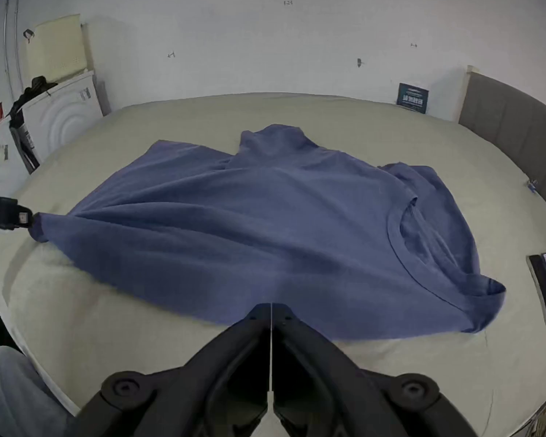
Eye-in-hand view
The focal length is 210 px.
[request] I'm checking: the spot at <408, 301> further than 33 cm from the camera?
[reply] nope
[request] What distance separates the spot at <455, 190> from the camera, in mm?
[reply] 301 mm
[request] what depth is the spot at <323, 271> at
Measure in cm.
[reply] 20.7 cm
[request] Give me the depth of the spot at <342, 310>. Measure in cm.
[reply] 17.9 cm
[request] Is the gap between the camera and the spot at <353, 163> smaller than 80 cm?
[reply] yep
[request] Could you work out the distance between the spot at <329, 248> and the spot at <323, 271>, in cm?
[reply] 2.6 cm
